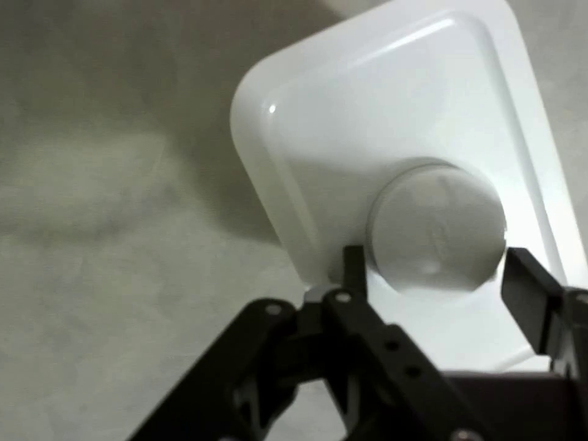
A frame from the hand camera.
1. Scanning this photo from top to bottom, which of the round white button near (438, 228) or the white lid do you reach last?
the round white button
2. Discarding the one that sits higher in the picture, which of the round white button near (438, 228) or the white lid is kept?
the round white button
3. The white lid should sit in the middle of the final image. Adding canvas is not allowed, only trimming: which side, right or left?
left
